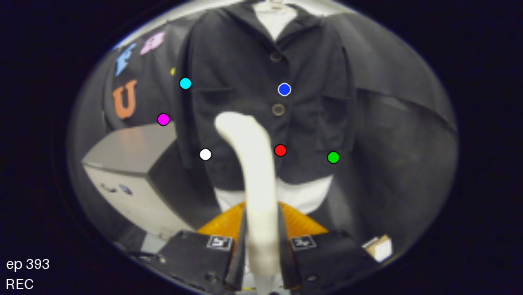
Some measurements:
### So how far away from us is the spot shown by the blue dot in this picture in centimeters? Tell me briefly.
That's 22.4 cm.

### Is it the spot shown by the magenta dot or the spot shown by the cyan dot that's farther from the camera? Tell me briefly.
The spot shown by the magenta dot, it's more distant.

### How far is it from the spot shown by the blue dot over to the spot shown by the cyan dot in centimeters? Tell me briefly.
20.9 cm or so.

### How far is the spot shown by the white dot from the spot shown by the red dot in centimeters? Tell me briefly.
Roughly 15.6 cm in a straight line.

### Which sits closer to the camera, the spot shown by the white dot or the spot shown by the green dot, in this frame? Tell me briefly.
The spot shown by the white dot is closest.

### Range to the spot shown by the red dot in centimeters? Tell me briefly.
The depth is 27.7 cm.

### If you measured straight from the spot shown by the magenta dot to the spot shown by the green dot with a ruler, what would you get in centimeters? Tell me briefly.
Best guess: 91.7 cm.

